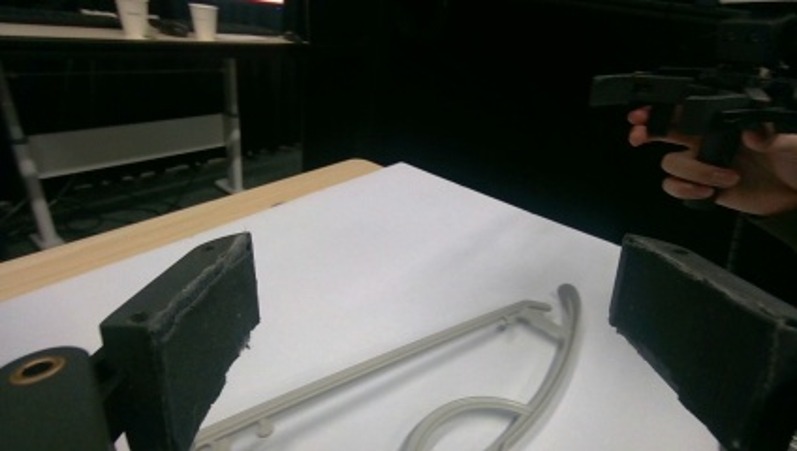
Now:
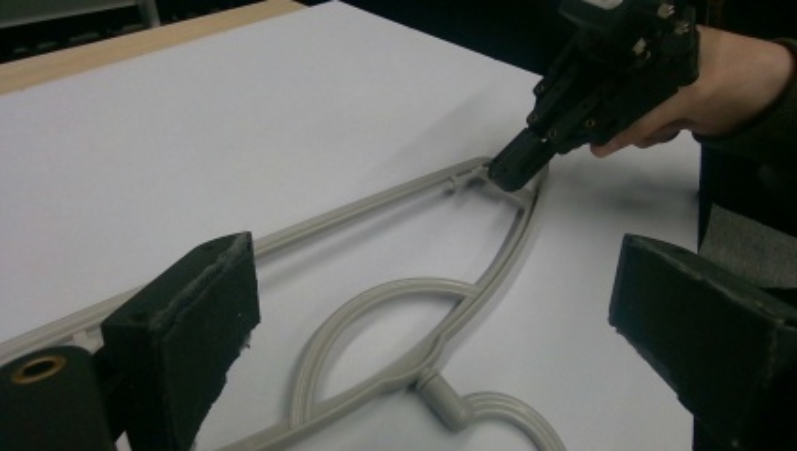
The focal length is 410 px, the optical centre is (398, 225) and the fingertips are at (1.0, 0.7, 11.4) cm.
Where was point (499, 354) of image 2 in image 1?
out of view
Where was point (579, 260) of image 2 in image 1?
[615, 386]
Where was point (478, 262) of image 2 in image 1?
[528, 386]
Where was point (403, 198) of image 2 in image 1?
[464, 333]
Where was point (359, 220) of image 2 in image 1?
[431, 350]
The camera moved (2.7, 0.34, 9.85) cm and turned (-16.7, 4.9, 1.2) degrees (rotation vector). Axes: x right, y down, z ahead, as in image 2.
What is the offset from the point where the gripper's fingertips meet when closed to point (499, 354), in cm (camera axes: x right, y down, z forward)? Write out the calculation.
Same point in image 1: out of view, so can't triangulate
Depth by eye ≈ 22.3 cm
Right of the camera = (x - centre x) * depth / focal length = (499 - 398) * 22.3 / 410 = 5.5 cm
Down from the camera = (y - centre y) * depth / focal length = (354 - 225) * 22.3 / 410 = 7.0 cm
Offset = (right, down, depth) - fingertips = (5.5, 7.0, 22.3) - (1.0, 0.7, 11.4) = (4.5, 6.3, 10.9) cm
Between the fingers? no
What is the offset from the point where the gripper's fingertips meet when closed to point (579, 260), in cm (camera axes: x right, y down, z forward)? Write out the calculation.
Same point in image 1: (615, 386)
Lens distortion: small, but the shift is too small to rely on once the turn is undone
Depth by eye ≈ 28.3 cm
Right of the camera = (x - centre x) * depth / focal length = (579 - 398) * 28.3 / 410 = 12.5 cm
Down from the camera = (y - centre y) * depth / focal length = (260 - 225) * 28.3 / 410 = 2.4 cm
Offset = (right, down, depth) - fingertips = (12.5, 2.4, 28.3) - (1.0, 0.7, 11.4) = (11.5, 1.7, 16.9) cm
Between the fingers? no
